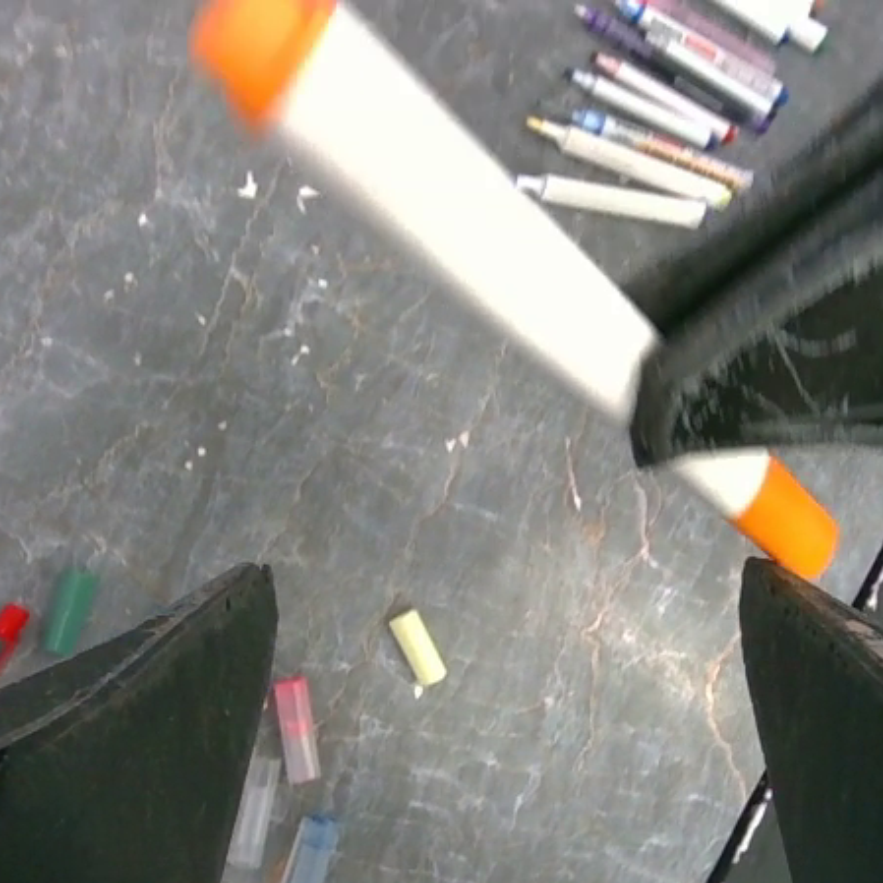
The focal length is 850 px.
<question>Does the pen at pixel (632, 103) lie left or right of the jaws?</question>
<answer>Right.</answer>
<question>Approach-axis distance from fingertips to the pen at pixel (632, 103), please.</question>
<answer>Around 34.2 centimeters forward.</answer>
